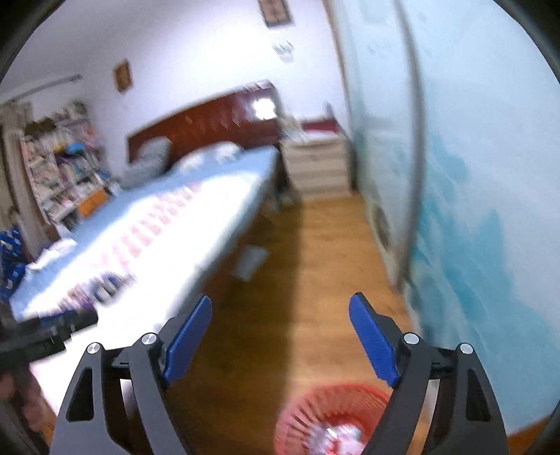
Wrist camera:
[INFO] the surface at (317, 144) observed depth: 152.4 centimeters
[INFO] camera-to-surface at (360, 393) distance: 38.5 centimeters
[INFO] the surface at (306, 392) z-depth: 59.5 centimeters
[INFO] extra depth of the surface at (188, 81) over the surface at (248, 313): 65.8 centimeters
[INFO] the surface at (337, 143) depth from viewpoint: 149.9 centimeters
[INFO] depth reading for the surface at (457, 224): 39.7 centimeters
[INFO] 3D dist the surface at (188, 81) to the surface at (457, 224): 240.8 centimeters
